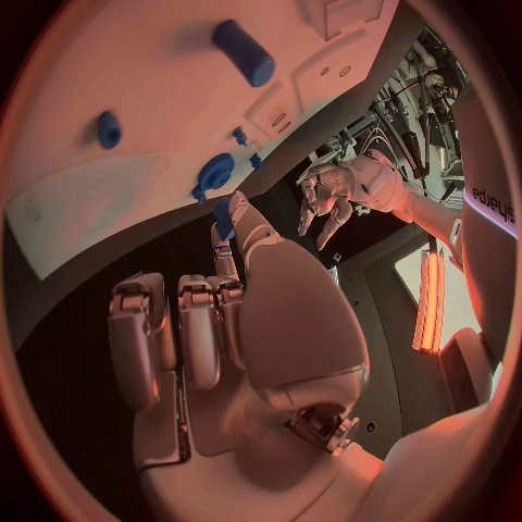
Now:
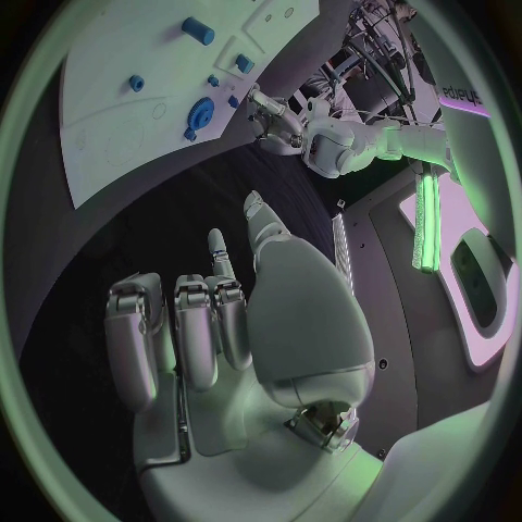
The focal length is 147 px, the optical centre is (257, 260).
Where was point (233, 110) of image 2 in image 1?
[251, 170]
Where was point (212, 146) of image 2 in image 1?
[221, 199]
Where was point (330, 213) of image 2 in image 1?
[325, 266]
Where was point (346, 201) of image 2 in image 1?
[342, 255]
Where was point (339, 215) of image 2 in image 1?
[335, 269]
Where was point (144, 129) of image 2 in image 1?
[135, 188]
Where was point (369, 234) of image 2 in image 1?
[363, 292]
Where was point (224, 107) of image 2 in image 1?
[244, 166]
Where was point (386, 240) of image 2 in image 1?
[380, 300]
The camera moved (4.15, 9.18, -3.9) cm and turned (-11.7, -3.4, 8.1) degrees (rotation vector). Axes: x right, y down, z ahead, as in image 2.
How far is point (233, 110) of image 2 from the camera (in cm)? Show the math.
In image 1: (251, 170)
Lens distortion: too large to triangulate
Depth ≈ 30.9 cm
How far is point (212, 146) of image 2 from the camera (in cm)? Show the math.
In image 1: (221, 199)
Lens distortion: too large to triangulate
Depth ≈ 40.6 cm
